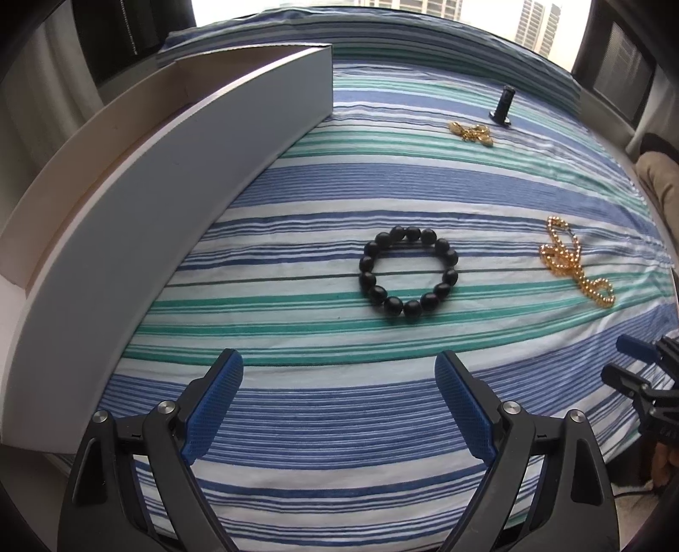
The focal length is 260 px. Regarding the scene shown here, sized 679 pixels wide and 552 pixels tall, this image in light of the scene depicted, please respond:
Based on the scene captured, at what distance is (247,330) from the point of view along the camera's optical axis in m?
0.168

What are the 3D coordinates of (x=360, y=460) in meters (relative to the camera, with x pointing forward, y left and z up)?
(0.129, -0.014, -0.106)

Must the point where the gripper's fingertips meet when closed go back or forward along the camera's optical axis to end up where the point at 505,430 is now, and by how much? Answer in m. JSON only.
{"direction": "back", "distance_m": 0.072}

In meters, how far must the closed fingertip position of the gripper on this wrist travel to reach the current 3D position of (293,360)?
0.041

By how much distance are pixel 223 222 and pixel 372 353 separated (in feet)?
0.531

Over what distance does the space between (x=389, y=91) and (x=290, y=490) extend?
0.497m

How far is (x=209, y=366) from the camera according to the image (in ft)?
0.509

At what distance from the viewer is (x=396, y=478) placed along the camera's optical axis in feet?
0.401

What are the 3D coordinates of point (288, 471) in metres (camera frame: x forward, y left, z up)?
(0.125, 0.029, -0.114)

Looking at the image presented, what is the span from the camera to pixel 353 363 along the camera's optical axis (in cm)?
15.8

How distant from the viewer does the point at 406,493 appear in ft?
0.383

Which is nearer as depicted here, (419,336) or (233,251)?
(419,336)

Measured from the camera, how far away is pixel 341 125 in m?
0.277

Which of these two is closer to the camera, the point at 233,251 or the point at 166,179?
the point at 166,179

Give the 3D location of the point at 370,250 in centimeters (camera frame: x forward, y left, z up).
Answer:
(18.8, -2.5, 2.2)

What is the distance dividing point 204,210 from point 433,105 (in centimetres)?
35.5

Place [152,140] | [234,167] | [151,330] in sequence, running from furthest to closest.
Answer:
[234,167] → [151,330] → [152,140]

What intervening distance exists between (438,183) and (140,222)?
10.11 inches

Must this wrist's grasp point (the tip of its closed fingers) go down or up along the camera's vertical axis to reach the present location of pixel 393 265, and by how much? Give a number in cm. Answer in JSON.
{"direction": "up", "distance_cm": 4.7}

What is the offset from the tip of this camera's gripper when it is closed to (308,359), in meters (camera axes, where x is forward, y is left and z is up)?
(0.028, 0.017, -0.014)

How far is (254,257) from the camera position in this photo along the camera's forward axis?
0.192 meters

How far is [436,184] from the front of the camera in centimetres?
23.0

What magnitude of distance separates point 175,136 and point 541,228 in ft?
1.095

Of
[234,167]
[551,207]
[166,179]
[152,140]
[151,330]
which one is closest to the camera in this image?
[152,140]

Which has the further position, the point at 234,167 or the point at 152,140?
the point at 234,167

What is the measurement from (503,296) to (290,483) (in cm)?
20.1

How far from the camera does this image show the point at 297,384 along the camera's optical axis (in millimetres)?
152
